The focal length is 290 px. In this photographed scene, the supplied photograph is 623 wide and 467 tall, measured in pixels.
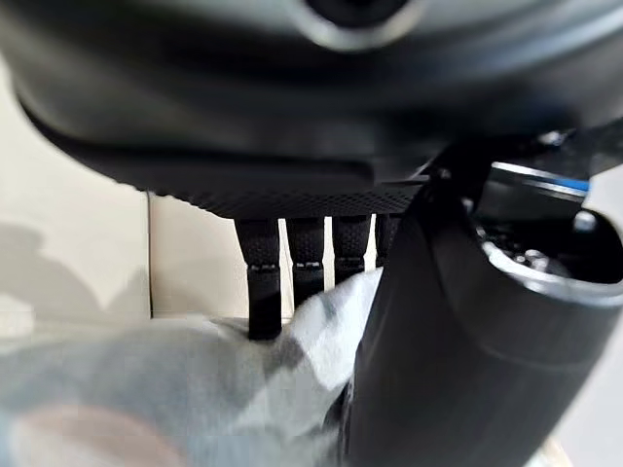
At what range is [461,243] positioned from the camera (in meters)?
0.059

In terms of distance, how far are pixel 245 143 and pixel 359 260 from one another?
0.083 metres

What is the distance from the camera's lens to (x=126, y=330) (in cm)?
14.4

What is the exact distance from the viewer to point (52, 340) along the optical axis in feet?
0.458

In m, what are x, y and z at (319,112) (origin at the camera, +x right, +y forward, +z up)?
(-0.001, 0.055, 0.025)

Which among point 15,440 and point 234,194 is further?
point 15,440

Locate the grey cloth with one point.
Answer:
(196, 380)

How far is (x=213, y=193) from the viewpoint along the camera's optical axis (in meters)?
0.082

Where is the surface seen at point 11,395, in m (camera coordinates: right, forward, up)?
(-0.127, 0.116, -0.061)

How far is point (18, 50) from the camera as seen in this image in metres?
0.046

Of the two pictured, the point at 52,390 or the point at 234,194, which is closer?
the point at 234,194

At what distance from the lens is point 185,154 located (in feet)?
0.214

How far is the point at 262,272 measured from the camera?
0.138 m

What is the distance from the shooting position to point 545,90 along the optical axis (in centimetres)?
5.0

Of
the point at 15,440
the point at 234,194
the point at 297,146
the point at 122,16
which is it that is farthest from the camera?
the point at 15,440

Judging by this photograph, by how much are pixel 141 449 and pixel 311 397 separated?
0.249 feet

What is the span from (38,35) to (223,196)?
47 mm

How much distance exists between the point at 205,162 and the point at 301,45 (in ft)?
0.115
